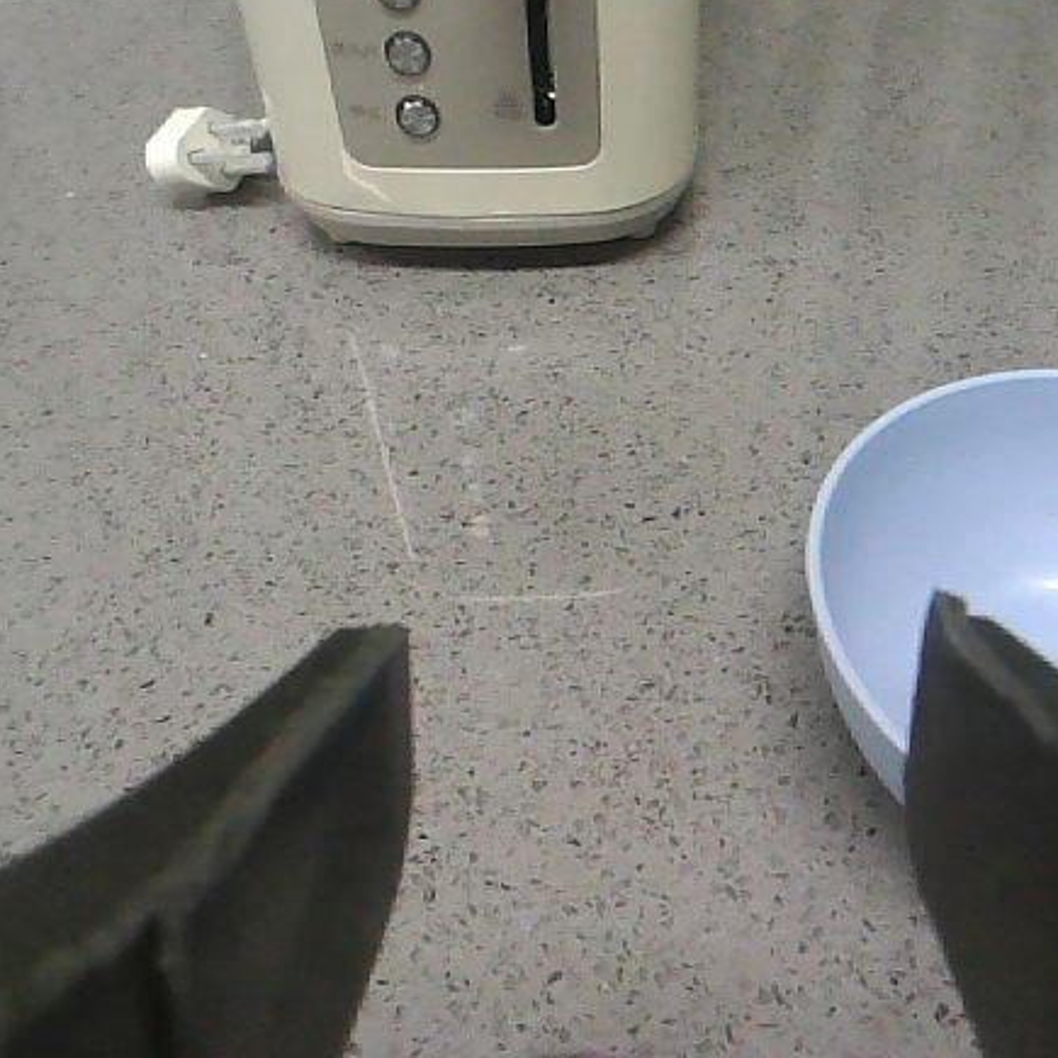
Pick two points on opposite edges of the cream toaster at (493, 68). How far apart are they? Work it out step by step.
Real size ≈ 13.9 cm
Edges: (256, 68), (694, 68)
Size in pixels = 694 - 256 = 438 px
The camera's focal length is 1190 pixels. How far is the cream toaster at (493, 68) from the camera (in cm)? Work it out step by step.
Depth = focal length × real size / size in pixels = 1190 × 13.9 / 438 = 37.8 cm
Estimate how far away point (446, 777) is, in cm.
27.6
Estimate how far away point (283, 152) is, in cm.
40.0
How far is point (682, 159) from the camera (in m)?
0.413
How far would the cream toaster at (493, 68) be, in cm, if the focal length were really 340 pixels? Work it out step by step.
Depth = focal length × real size / size in pixels = 340 × 13.9 / 438 = 10.8 cm
